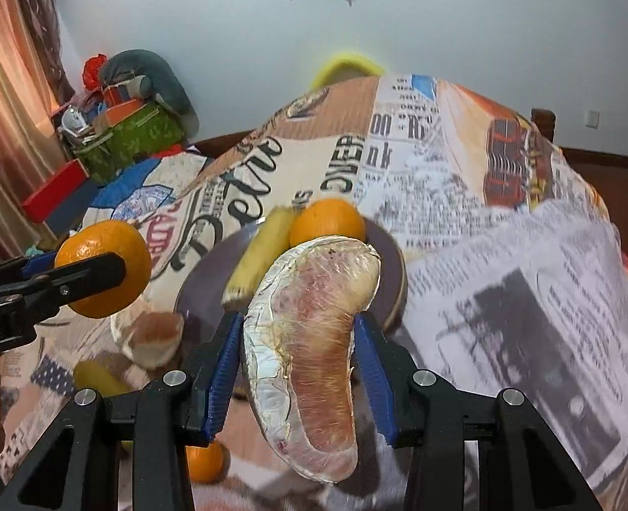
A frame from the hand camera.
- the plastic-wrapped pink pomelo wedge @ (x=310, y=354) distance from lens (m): 0.11
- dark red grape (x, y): no dark red grape in this image
